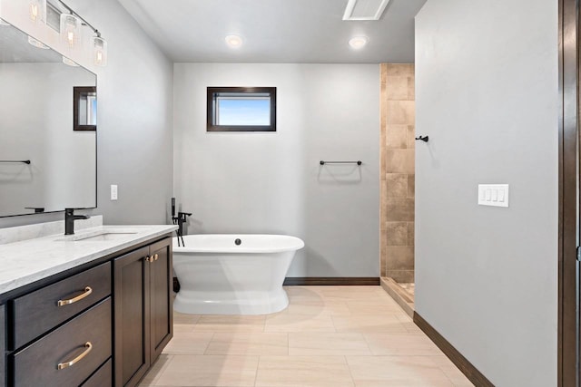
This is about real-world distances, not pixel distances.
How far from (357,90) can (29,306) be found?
3577 mm

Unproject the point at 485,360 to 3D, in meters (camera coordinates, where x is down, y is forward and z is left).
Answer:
(0.91, 1.77, -1.06)

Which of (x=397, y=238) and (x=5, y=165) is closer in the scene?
(x=5, y=165)

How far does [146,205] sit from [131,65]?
122 cm

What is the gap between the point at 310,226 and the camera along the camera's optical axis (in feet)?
12.4

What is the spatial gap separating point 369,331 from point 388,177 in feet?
5.98

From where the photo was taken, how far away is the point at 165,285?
6.69 feet

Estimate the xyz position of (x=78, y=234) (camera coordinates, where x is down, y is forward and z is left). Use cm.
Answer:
(23, 182, 119)

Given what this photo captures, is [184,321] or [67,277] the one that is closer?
[67,277]

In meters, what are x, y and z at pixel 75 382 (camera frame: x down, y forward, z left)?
(0.67, 1.16, 0.77)

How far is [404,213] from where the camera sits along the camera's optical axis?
12.4 feet

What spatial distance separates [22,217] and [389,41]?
322 centimetres

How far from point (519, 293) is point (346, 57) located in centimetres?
290

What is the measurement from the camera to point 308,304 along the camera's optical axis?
10.4ft

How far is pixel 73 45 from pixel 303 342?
2459 millimetres

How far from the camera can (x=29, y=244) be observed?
1492mm

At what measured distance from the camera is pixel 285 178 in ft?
12.5

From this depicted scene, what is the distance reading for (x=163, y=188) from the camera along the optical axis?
347cm

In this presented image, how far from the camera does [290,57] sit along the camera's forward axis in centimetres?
361

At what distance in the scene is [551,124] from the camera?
1.34 m

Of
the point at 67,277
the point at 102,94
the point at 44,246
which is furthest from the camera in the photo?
the point at 102,94

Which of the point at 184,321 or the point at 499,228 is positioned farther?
the point at 184,321

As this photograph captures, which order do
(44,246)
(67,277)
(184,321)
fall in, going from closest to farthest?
(67,277)
(44,246)
(184,321)
